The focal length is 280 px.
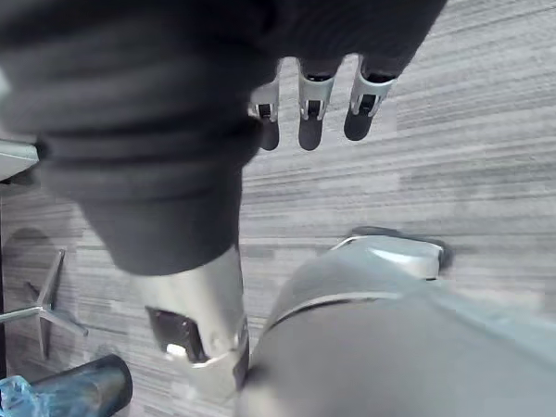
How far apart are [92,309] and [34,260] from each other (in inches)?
16.48

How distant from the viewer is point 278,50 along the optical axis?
0.055 m

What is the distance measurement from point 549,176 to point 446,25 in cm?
31.7

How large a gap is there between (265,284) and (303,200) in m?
0.216

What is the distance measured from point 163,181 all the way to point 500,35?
2.149 ft

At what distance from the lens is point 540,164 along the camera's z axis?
0.451 m

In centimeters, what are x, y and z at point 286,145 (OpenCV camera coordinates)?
(2.0, -14.7, 64.7)

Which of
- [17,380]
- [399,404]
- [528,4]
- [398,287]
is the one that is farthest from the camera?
[17,380]

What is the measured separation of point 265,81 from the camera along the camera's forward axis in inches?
2.24

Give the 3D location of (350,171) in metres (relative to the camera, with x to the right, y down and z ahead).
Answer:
(0.149, -0.076, 0.579)

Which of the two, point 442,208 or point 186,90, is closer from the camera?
point 186,90

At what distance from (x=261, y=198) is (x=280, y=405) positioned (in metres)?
0.581

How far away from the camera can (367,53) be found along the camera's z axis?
0.066 meters

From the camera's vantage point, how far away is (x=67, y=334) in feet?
3.139

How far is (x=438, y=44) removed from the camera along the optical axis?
525mm

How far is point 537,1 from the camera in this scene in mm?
461

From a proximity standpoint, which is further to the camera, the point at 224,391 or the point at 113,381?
the point at 113,381

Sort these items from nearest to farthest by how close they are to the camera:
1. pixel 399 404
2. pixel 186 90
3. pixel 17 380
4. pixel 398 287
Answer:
pixel 186 90, pixel 399 404, pixel 398 287, pixel 17 380

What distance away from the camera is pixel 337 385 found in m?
0.103

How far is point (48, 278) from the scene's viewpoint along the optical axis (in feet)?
3.283

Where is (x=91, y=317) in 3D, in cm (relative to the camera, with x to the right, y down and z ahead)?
(-62.4, 36.4, 90.7)

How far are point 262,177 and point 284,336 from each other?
56.1cm

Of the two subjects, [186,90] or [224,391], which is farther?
[224,391]
